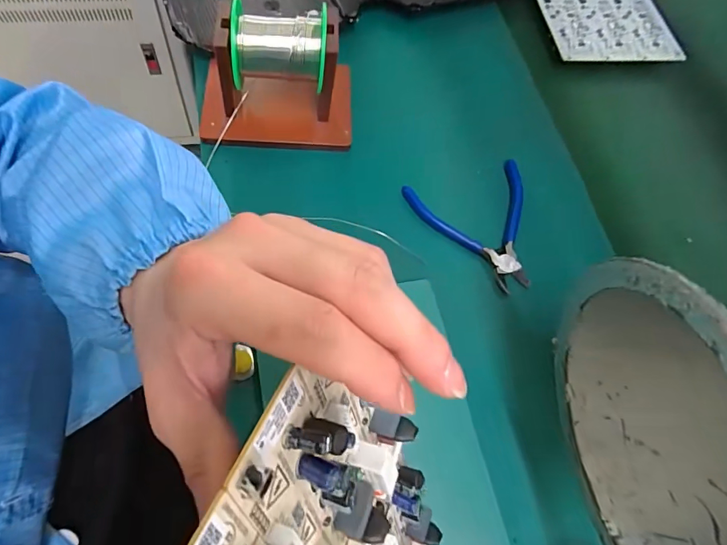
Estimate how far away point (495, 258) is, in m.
0.354
